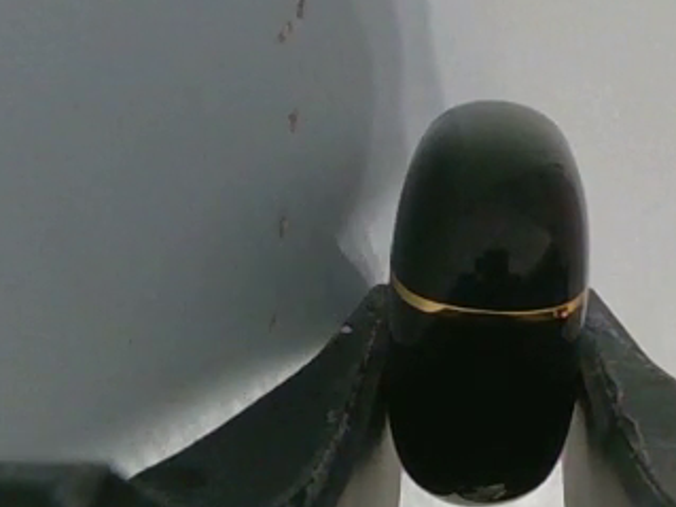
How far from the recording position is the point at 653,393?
0.10 m

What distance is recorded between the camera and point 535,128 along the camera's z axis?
106mm

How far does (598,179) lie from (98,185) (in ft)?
0.37

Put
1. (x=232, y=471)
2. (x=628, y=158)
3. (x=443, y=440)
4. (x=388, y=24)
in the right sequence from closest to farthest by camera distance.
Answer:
(x=232, y=471) < (x=443, y=440) < (x=388, y=24) < (x=628, y=158)

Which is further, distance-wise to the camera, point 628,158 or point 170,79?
point 628,158

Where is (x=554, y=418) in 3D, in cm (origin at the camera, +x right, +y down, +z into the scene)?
(2.5, 1.9, 10.3)

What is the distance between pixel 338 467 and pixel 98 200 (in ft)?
0.16

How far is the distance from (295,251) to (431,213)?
0.135 ft

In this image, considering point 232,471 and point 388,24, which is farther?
point 388,24

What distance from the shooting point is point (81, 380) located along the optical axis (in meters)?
0.12

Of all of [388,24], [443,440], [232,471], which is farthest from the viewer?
[388,24]

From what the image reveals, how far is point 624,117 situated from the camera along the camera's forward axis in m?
0.19

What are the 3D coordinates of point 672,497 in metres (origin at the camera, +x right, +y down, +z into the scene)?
(0.025, 0.018, 0.066)

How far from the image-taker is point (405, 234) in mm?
100

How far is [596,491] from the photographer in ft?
0.27

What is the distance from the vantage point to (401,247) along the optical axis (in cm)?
10.0

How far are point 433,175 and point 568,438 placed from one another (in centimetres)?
3.8

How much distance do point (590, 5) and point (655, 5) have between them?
0.03m

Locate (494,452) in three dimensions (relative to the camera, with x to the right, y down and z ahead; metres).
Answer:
(0.018, 0.022, 0.102)

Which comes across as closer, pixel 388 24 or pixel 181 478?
pixel 181 478

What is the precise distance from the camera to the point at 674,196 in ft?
0.72

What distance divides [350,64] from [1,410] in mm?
62

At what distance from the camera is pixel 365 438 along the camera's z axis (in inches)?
3.78
